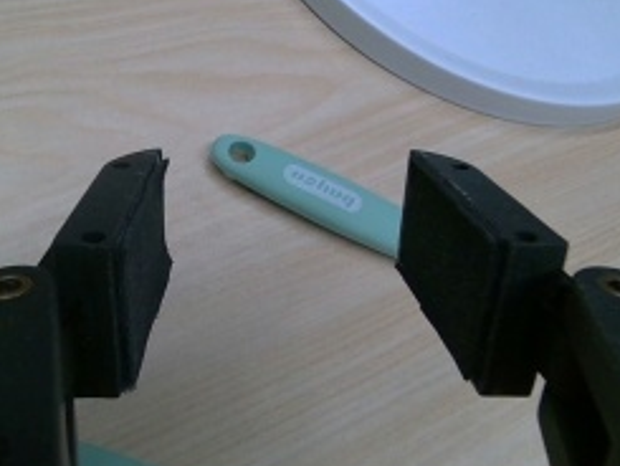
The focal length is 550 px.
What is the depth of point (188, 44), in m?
0.186
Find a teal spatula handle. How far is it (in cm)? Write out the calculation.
Pixel: (282, 176)
Endpoints: (299, 211), (320, 168)
Span in the image = sqrt((320 - 299)^2 + (211 - 168)^2) = 48 px
Real span ≈ 1.4 cm
Distance from the camera = focal length * real span / span in the image = 550 * 1.4 / 48 = 16.0 cm
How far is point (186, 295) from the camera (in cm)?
14.3
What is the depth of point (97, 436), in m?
0.122
